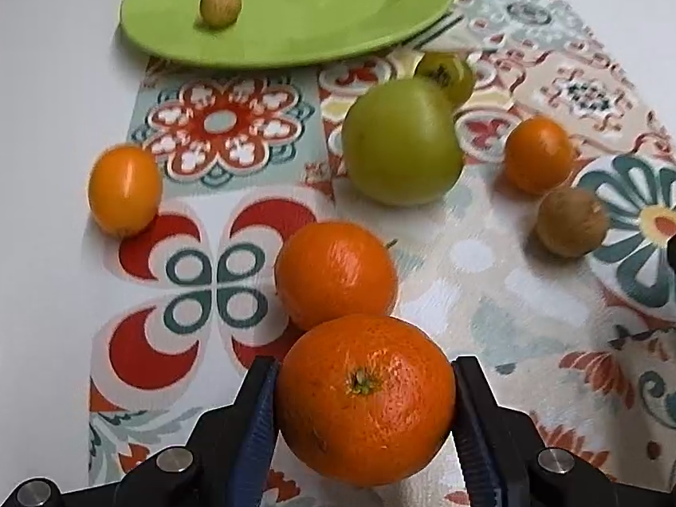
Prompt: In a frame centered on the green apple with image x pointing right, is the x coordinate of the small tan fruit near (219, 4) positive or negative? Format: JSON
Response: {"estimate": "negative"}

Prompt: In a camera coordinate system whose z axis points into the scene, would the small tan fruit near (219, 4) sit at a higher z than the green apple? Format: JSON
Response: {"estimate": "yes"}

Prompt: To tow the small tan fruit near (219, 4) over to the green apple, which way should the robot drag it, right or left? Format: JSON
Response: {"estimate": "right"}

